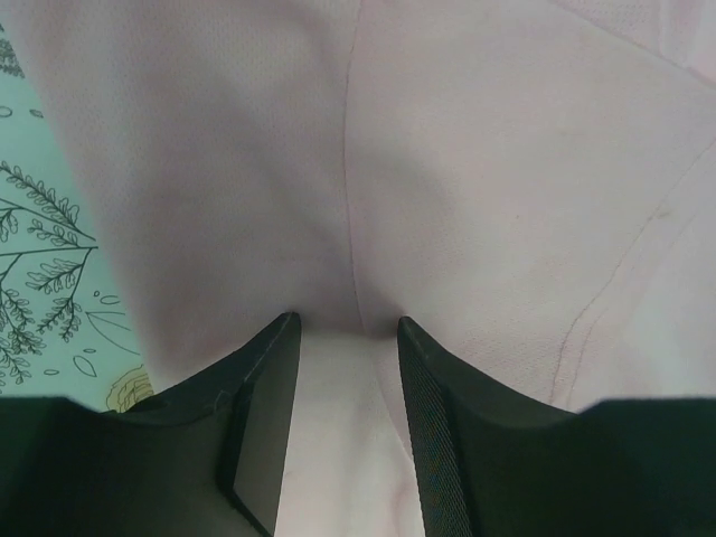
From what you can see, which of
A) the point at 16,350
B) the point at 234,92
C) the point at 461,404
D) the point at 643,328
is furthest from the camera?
the point at 643,328

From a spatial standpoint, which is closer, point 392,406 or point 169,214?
point 169,214

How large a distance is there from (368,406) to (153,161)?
0.370 ft

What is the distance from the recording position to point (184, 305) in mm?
141

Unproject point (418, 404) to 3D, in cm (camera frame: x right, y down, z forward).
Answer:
(1.6, 3.1, 10.3)

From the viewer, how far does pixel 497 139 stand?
0.435 feet

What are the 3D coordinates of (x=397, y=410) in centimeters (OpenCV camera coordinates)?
(1.9, 5.3, 17.0)

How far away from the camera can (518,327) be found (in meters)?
0.160

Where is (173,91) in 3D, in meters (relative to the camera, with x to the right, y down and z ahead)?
(-0.047, -0.048, 0.116)

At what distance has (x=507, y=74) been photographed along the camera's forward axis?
125mm

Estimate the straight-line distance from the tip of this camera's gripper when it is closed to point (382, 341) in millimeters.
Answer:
17

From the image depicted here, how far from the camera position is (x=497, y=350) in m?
0.164

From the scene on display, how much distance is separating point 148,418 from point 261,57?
94 mm

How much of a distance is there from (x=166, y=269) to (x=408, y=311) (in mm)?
81

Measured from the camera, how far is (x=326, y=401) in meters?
0.163

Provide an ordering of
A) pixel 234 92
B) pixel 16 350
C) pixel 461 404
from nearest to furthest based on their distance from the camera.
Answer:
pixel 461 404 → pixel 234 92 → pixel 16 350

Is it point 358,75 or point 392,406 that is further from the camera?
point 392,406

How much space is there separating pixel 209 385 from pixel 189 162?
6.8cm

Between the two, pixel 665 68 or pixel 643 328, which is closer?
pixel 665 68

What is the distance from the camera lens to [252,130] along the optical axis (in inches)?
4.79

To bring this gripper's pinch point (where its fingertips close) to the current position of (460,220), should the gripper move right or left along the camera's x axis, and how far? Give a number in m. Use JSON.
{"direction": "right", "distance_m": 0.037}

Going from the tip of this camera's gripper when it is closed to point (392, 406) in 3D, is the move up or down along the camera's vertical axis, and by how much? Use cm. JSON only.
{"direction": "down", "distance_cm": 3.4}

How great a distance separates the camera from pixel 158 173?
0.124 metres

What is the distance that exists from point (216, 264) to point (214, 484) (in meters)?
0.084

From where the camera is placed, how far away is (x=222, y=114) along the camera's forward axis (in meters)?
0.119

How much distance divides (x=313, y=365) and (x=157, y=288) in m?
0.059

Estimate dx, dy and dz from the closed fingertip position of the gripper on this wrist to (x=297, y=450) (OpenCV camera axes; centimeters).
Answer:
(-1.9, 5.1, 1.9)
